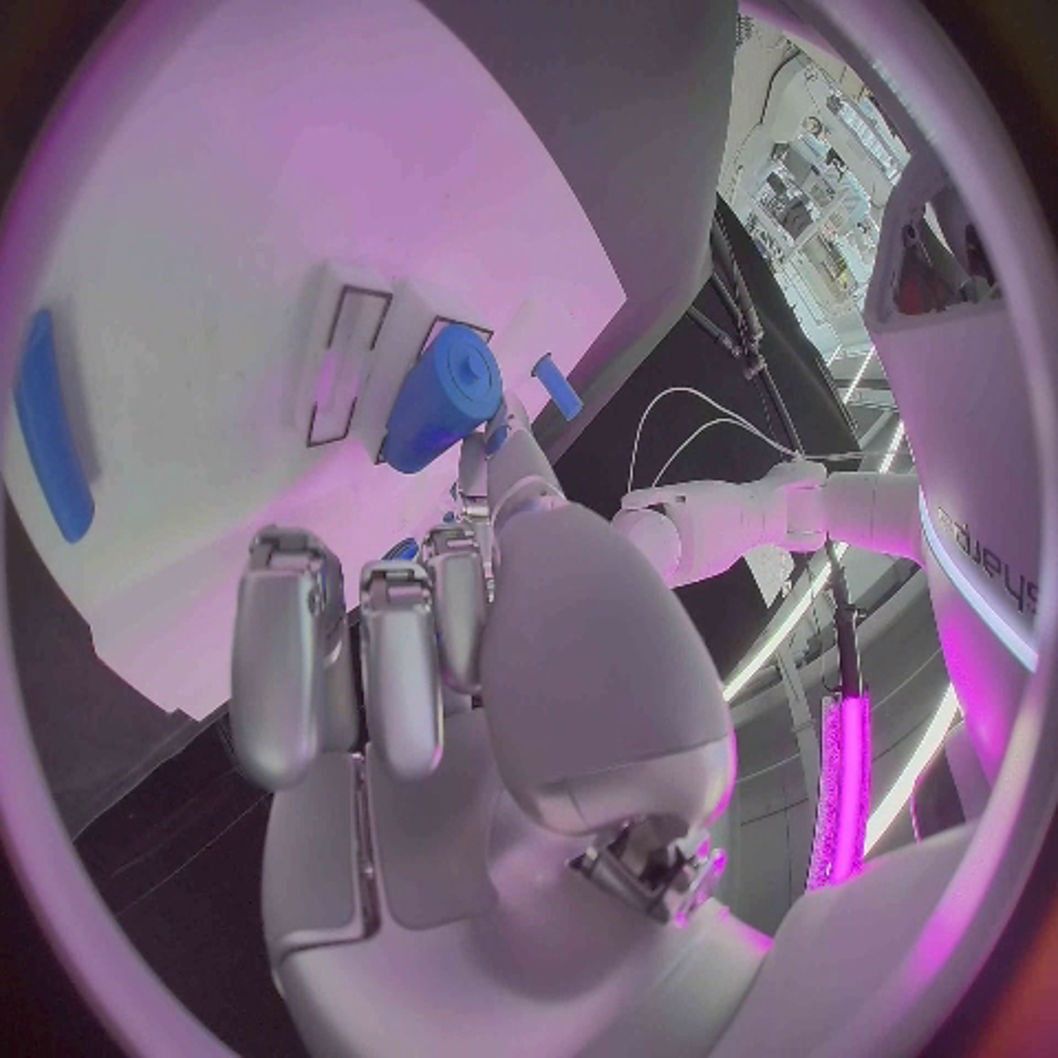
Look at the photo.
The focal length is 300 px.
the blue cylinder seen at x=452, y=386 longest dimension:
0.060 meters
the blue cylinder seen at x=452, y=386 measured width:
0.031 meters
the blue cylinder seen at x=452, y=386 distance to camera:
0.099 meters
